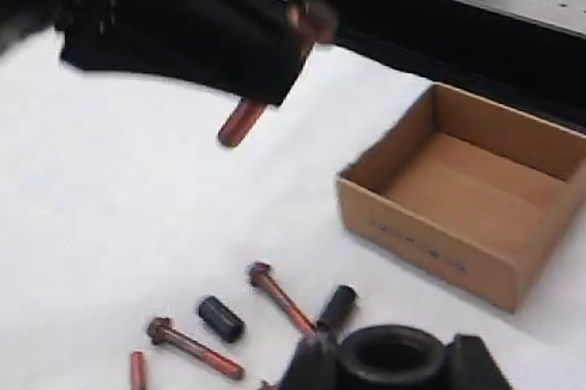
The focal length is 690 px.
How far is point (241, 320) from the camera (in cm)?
44.7
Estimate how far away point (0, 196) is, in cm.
53.5
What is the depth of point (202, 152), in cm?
55.1
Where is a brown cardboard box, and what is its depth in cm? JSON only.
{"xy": [471, 190], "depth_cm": 51.1}
